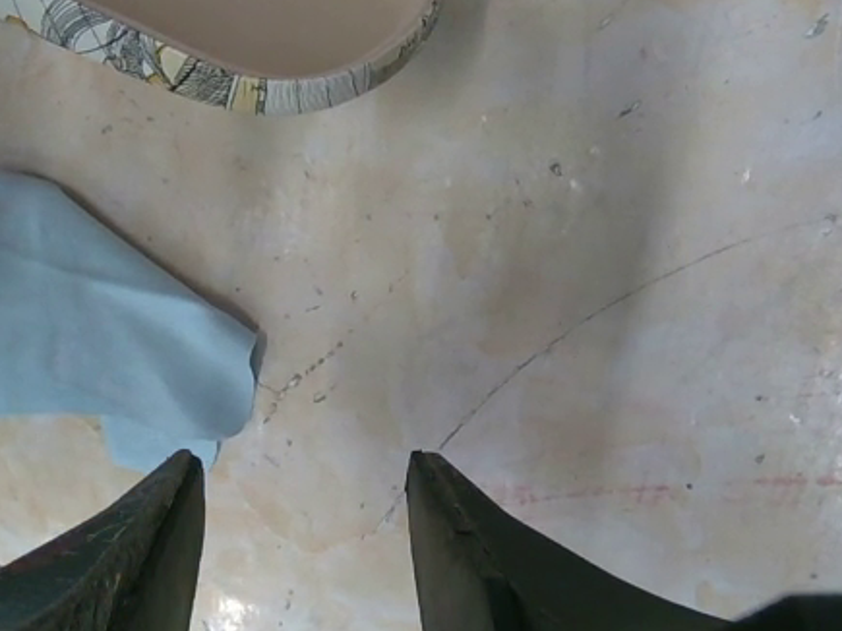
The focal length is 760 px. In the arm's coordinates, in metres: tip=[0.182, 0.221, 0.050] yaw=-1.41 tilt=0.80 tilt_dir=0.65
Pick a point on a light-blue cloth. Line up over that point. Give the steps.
Light-blue cloth: pixel (55, 322)
Going straight down, the gripper lands at: (385, 416)
Offset right in the picture ≈ -0.105 m
Offset up in the picture ≈ 0.017 m
Picture right, in the arm's axes = (cos(yaw), sin(yaw)) = (cos(-1.41), sin(-1.41)) = (0.160, -0.987)
Picture up, in the arm's axes = (-sin(yaw), cos(yaw)) = (0.987, 0.160)
Move = offset right × picture right + offset up × picture up = -0.105 × (0.160, -0.987) + 0.017 × (0.987, 0.160) = (0.000, 0.106) m
Goal = tip + move = (0.182, 0.221) + (0.000, 0.106) = (0.182, 0.327) m
Length of the move = √(0.000² + 0.106²) = 0.106 m
Already lined up (within 0.02 m)? 0.106 ≥ 0.02, so no
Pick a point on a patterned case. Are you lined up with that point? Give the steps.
Patterned case: pixel (72, 26)
Going straight down, the gripper lands at: (385, 416)
Offset right in the picture ≈ -0.041 m
Offset up in the picture ≈ 0.082 m
Picture right, in the arm's axes = (cos(yaw), sin(yaw)) = (cos(-1.41), sin(-1.41)) = (0.160, -0.987)
Picture up, in the arm's axes = (-sin(yaw), cos(yaw)) = (0.987, 0.160)
Move = offset right × picture right + offset up × picture up = -0.041 × (0.160, -0.987) + 0.082 × (0.987, 0.160) = (0.074, 0.054) m
Goal = tip + move = (0.182, 0.221) + (0.074, 0.054) = (0.256, 0.275) m
Length of the move = √(0.074² + 0.054²) = 0.092 m
Lined up (within 0.02 m)? 0.092 ≥ 0.02, so no
